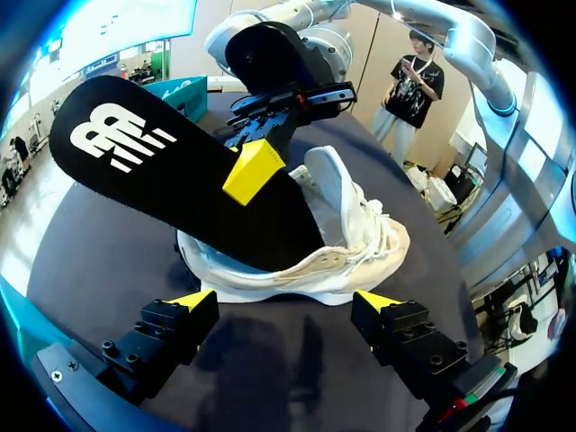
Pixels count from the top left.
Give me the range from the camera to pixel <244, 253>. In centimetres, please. 13.0
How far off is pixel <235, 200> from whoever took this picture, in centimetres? 11.6
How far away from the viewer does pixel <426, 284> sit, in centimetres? 25.0
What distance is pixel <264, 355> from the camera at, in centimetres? 16.6
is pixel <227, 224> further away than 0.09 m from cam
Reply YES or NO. YES.
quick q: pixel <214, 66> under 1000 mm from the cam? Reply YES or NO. NO.
